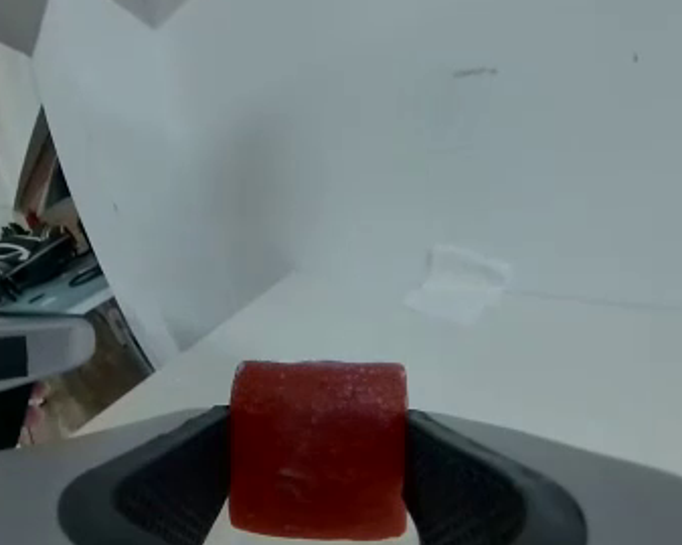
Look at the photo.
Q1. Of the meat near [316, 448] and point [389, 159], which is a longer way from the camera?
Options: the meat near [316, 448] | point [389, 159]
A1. point [389, 159]

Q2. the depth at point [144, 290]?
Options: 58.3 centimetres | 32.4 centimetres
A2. 58.3 centimetres

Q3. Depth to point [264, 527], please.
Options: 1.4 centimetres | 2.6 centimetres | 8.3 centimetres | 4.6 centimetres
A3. 8.3 centimetres

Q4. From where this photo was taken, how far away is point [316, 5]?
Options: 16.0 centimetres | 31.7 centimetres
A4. 31.7 centimetres

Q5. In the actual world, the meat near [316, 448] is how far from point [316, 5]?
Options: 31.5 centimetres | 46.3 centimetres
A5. 46.3 centimetres

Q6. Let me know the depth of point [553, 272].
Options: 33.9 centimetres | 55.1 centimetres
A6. 33.9 centimetres

